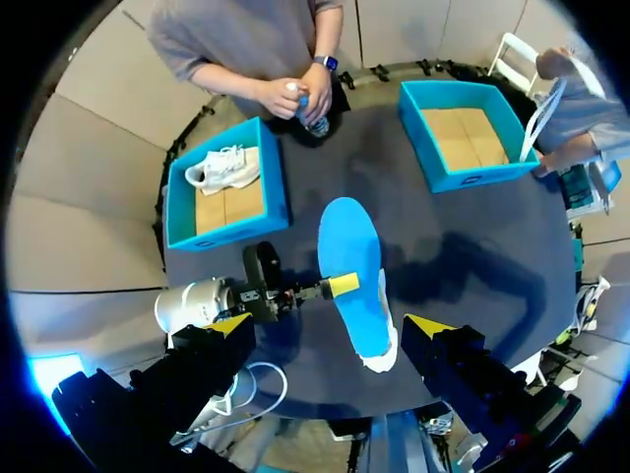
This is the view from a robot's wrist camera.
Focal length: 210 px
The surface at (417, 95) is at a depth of 45.7 centimeters.
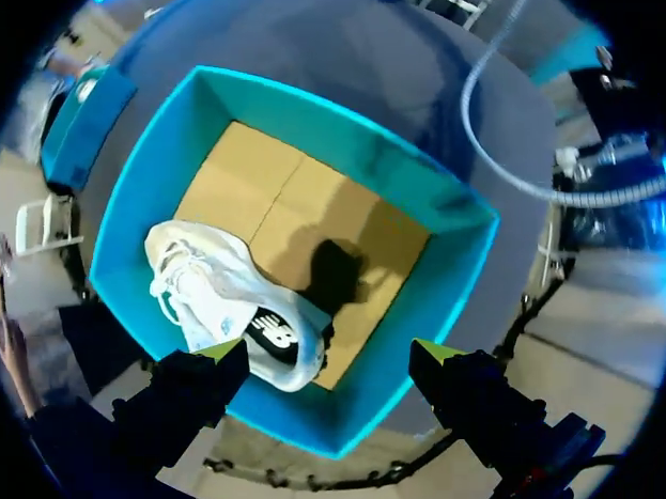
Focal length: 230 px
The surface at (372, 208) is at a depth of 30.4 centimeters.
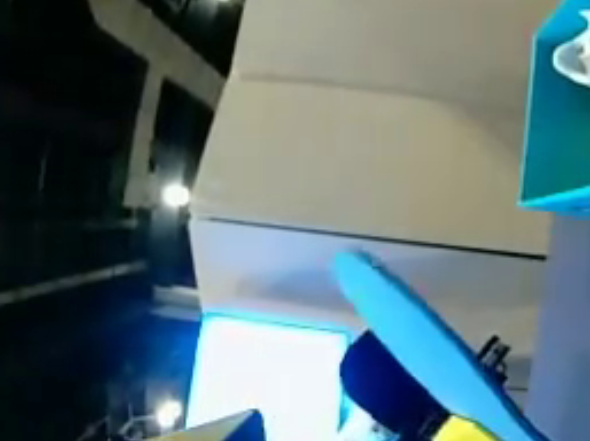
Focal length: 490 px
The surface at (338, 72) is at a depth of 205.4 centimeters.
